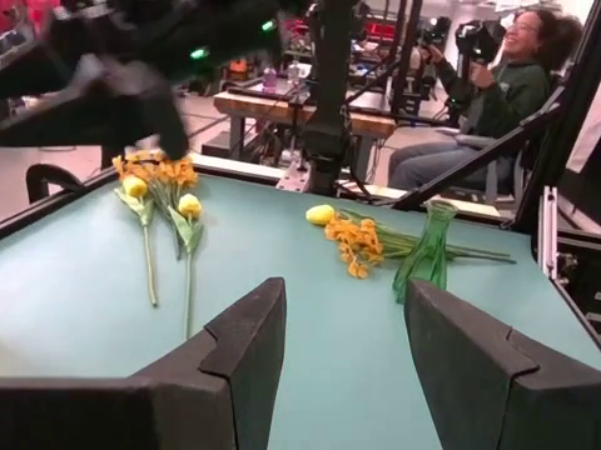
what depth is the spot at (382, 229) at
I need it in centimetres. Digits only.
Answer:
61.5
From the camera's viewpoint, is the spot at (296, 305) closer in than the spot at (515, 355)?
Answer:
No.
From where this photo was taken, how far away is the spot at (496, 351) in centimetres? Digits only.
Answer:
6.5
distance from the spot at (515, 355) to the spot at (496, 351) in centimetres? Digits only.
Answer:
0.3
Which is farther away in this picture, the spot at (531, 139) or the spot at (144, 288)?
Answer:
spot at (531, 139)
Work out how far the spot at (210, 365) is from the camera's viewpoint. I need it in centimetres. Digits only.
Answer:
6.1
